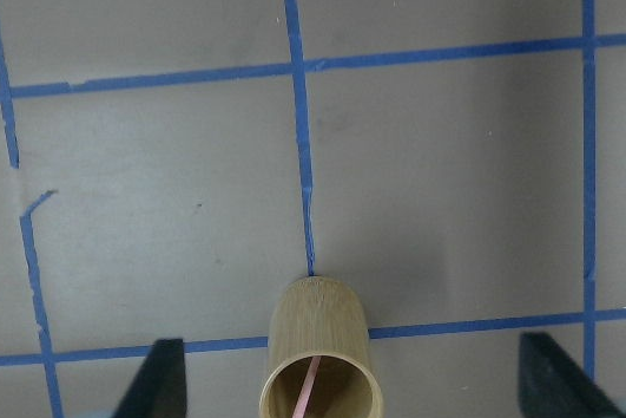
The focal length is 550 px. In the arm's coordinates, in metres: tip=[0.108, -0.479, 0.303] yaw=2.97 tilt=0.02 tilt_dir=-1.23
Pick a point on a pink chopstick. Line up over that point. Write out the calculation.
Pink chopstick: pixel (298, 415)
Where the gripper would land: (327, 184)
Gap right in the picture: about -0.025 m
Gap up in the picture: about -0.145 m
Picture right, in the arm's axes = (cos(yaw), sin(yaw)) = (cos(2.97), sin(2.97)) = (-0.985, 0.171)
Picture up, in the arm's axes = (-sin(yaw), cos(yaw)) = (-0.171, -0.985)
Move = gap right * picture right + gap up * picture up = -0.025 * (-0.985, 0.171) + (-0.145) * (-0.171, -0.985) = (0.049, 0.139) m
Goal = tip + move = (0.108, -0.479) + (0.049, 0.139) = (0.157, -0.340) m
Length of the move = sqrt(0.049^2 + 0.139^2) = 0.147 m
Lined up already (within 0.02 m)? 0.147 >= 0.02, so no
